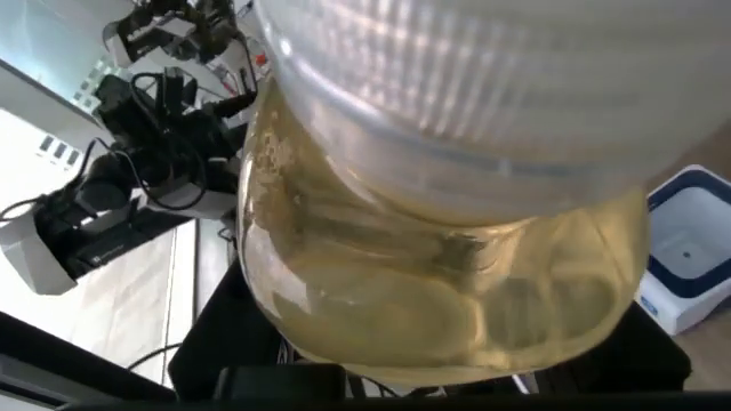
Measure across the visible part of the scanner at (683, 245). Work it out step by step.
Real size: about 14.0 cm
Endpoints: (683, 168), (683, 330)
Size in the image = 330 - 168 = 162 px
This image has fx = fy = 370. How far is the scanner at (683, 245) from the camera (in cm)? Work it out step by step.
Depth = focal length * real size / size in the image = 370 * 14.0 / 162 = 32.0 cm
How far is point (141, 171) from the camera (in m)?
0.520
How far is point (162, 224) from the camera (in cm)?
58.8
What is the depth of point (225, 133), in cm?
57.9
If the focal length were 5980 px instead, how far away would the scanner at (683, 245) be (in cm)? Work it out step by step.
Depth = focal length * real size / size in the image = 5980 * 14.0 / 162 = 516.8 cm
